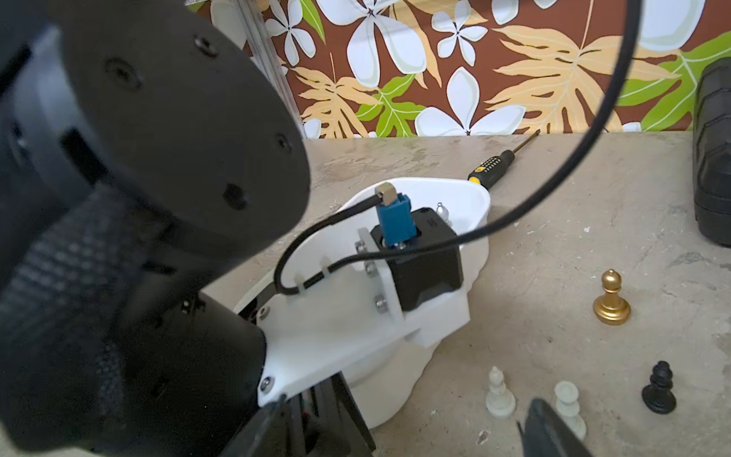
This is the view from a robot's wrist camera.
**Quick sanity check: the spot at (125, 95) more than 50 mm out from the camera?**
yep

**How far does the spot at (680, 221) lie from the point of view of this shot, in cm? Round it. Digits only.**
33

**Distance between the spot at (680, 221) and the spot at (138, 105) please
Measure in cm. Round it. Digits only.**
43

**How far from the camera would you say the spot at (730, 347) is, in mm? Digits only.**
230

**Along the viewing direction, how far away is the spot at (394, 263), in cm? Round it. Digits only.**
15

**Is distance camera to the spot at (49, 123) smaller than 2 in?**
nope

